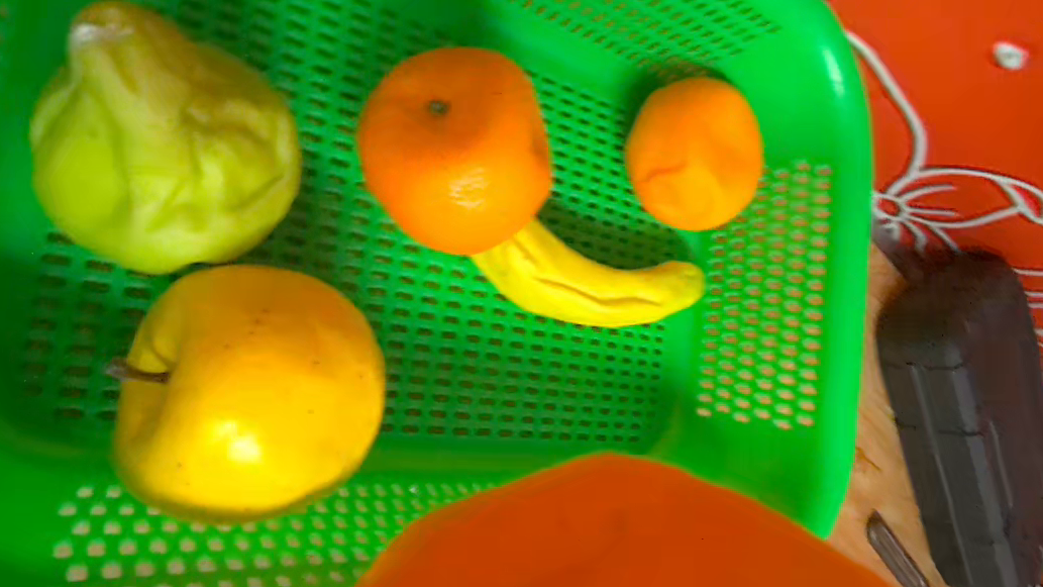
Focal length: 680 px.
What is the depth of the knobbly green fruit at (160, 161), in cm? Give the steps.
True size ≈ 6.5 cm
Edges: (116, 261), (212, 46)
Size in the image = √((212 - 116)² + (261 - 46)²) = 235 px
Depth = focal length · true size / size in the image = 680 · 6.5 / 235 = 18.8 cm
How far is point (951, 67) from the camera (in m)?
0.419
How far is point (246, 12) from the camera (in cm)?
26.0
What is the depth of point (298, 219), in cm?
26.9
